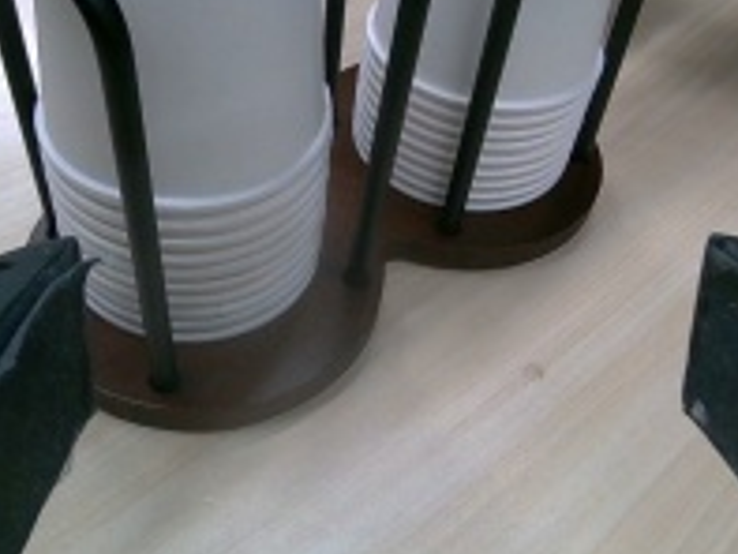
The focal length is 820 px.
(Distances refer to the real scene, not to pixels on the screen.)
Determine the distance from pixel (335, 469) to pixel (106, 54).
Close to 4.9 inches.
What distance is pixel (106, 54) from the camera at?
I'd say 5.3 inches.
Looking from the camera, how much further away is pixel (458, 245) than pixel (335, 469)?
1.7 inches behind.
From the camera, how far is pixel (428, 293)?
Maybe 10.1 inches.
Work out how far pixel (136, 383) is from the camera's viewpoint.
It's about 8.3 inches away.
